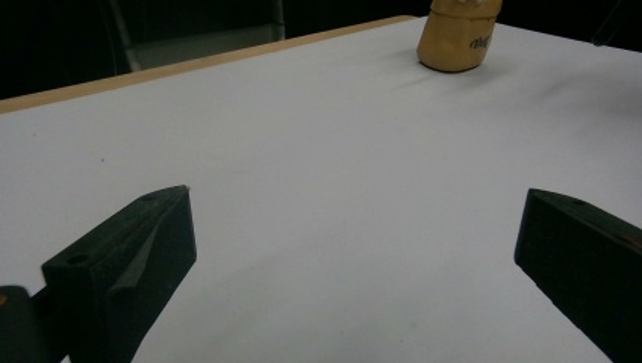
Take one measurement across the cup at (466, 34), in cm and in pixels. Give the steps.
Physical span ≈ 7.6 cm
Opposite edges: (426, 22), (490, 42)
Apparent span = √((490 − 426)² + (42 − 22)²) = 67 px
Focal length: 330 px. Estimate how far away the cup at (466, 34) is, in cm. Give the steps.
Distance from the camera = focal length × physical span / apparent span = 330 × 7.6 / 67 = 37.4 cm
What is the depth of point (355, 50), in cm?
45.2
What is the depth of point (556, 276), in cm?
7.9
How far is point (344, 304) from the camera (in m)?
0.156
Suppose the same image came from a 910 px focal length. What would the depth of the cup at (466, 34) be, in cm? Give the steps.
Distance from the camera = focal length × physical span / apparent span = 910 × 7.6 / 67 = 103.2 cm
